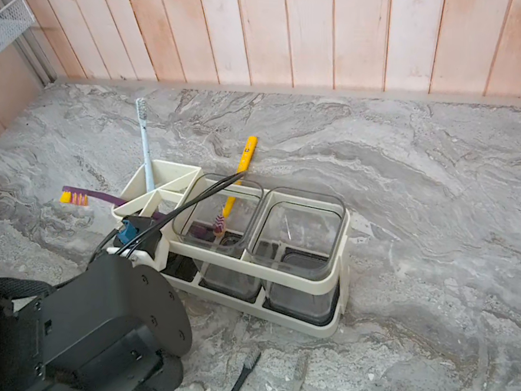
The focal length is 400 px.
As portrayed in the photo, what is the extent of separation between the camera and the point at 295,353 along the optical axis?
394mm

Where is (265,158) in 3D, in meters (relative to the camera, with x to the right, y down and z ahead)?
(0.005, -0.050, 0.577)

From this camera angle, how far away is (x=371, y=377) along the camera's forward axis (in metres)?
0.369

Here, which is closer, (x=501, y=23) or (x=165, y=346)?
(x=165, y=346)

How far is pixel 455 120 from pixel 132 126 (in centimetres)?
50.7

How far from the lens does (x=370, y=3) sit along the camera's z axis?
1.832 feet

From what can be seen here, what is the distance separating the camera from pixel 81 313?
0.211 metres

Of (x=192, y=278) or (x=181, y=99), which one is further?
(x=181, y=99)

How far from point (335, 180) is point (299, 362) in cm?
22.9

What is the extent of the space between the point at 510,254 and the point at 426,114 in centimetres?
22.1

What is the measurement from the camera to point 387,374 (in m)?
0.368

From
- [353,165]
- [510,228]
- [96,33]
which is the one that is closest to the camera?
[510,228]

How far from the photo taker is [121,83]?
79.0 cm

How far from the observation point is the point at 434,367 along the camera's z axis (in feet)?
1.199

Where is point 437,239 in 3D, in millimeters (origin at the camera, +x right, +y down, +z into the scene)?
(192, 45, 445)

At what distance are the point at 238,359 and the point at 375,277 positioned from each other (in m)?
0.165

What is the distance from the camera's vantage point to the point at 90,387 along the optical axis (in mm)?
216

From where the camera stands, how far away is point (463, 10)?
1.718ft

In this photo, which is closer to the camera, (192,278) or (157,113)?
(192,278)

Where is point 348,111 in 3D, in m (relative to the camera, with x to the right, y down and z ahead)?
(0.128, -0.116, 0.603)

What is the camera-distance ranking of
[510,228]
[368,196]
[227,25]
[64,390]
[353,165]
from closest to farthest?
[64,390] < [510,228] < [368,196] < [353,165] < [227,25]

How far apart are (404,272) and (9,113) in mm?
811

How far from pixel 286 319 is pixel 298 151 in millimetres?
248
